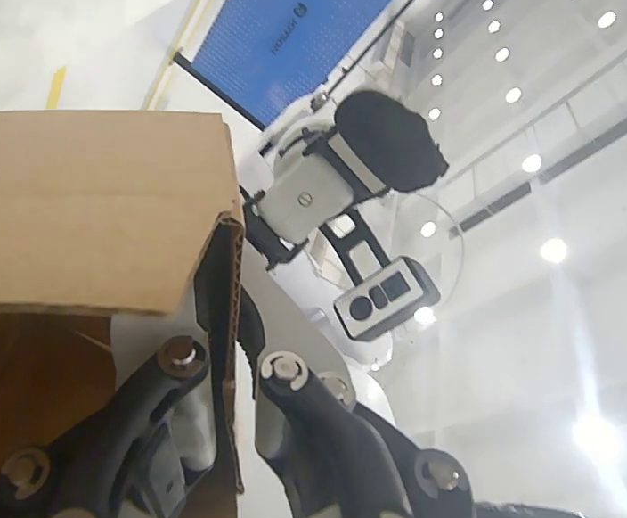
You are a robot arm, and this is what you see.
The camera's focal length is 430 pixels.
Of the spot at pixel (609, 285) and the spot at pixel (257, 46), the one in front from the camera's view is the spot at pixel (257, 46).
The range from the camera to the spot at pixel (544, 474) is 4.20 meters.
The vector from the spot at pixel (344, 179) to the spot at pixel (110, 506) has a length of 0.22 meters.
The spot at pixel (299, 7) lies at roughly 2.83 meters from the camera.
Relative to the camera, the spot at pixel (110, 506) sits at a depth of 0.06 meters.
